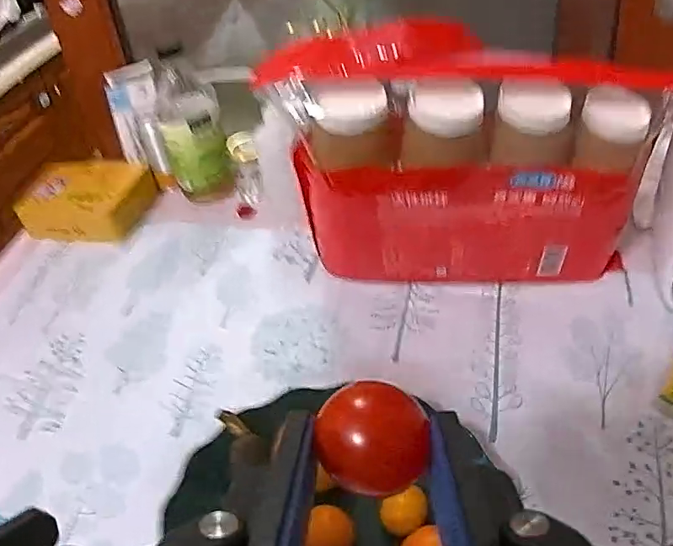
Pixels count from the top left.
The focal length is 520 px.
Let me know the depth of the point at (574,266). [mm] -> about 436 mm
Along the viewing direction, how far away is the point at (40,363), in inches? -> about 18.3 in
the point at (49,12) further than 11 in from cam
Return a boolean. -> true
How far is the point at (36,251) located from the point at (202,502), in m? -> about 0.446 m
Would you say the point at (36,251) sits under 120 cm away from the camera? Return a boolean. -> true
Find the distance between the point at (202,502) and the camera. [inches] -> about 13.1 in
